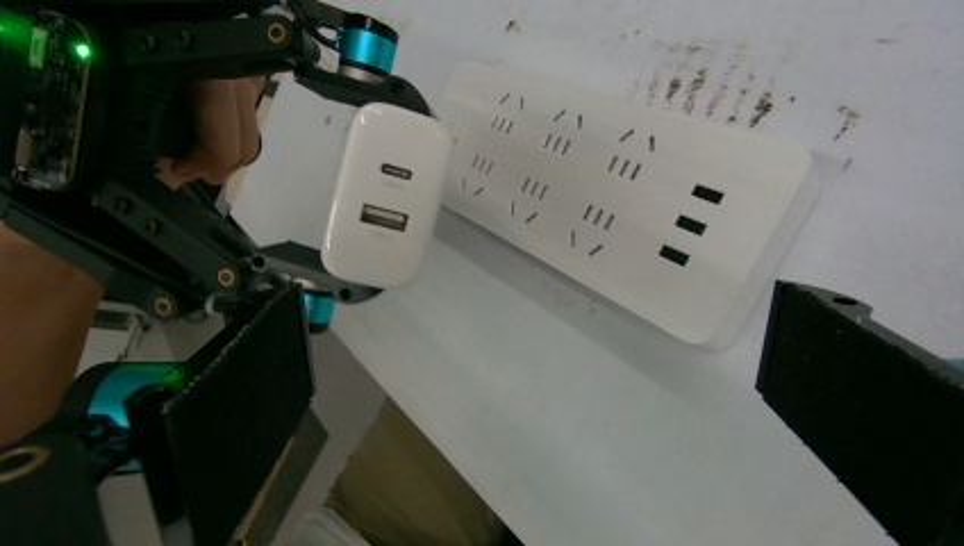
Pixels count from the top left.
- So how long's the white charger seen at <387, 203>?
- ~4.5 cm
